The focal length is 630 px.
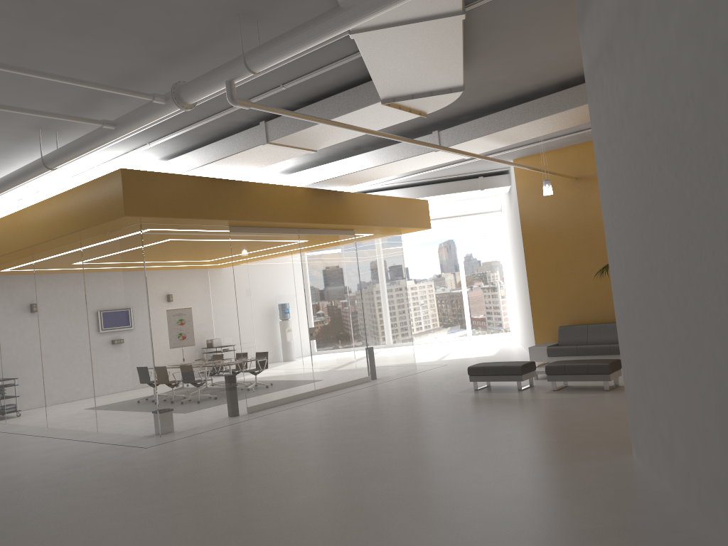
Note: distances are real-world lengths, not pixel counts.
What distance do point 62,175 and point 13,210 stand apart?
11.1 ft

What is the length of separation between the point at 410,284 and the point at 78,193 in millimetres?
14148

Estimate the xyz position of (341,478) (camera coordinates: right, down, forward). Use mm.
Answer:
(-220, 2020, 6187)

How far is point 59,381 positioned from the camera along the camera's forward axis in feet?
37.9

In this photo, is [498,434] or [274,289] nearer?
[498,434]

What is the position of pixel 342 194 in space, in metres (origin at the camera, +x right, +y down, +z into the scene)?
(-0.44, -1.59, 12.76)

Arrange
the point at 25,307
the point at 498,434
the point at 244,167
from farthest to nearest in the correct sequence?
1. the point at 25,307
2. the point at 244,167
3. the point at 498,434

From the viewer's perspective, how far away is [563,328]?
13.1 m

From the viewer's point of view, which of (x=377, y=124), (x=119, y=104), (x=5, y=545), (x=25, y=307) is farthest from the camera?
(x=25, y=307)

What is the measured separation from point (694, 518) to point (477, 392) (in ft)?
20.7

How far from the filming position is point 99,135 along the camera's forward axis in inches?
298

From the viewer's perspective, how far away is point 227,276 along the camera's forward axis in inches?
429

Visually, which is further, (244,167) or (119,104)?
(244,167)

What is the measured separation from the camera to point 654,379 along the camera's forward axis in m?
4.91

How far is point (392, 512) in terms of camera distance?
505 cm

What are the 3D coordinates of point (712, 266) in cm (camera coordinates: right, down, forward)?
(194, -3, 350)

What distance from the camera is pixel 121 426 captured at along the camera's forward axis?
10239 mm

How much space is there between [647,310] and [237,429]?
21.5 feet

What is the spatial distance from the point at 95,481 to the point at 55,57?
15.2 feet

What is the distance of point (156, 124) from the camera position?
29.1 feet

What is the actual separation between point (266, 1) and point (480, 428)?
5352mm

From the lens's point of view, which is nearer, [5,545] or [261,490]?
[5,545]

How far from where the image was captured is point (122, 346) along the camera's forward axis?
10133 millimetres
